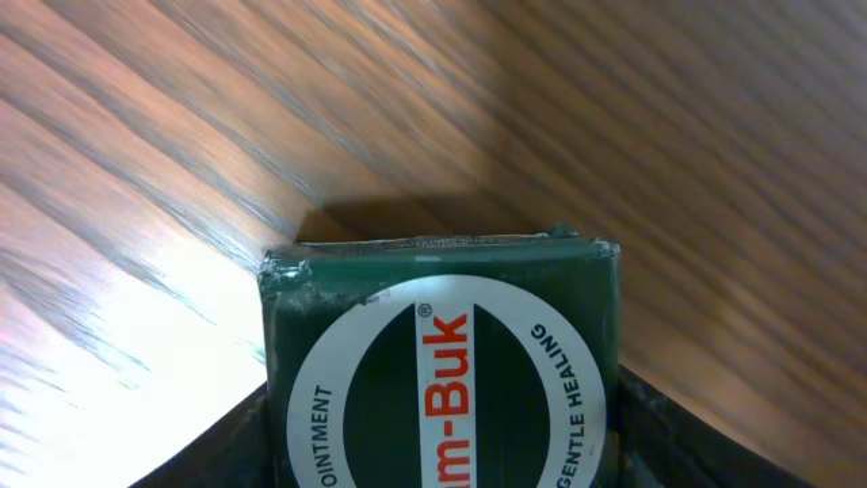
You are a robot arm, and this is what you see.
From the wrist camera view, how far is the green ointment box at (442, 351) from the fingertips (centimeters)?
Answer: Roughly 2.8 cm
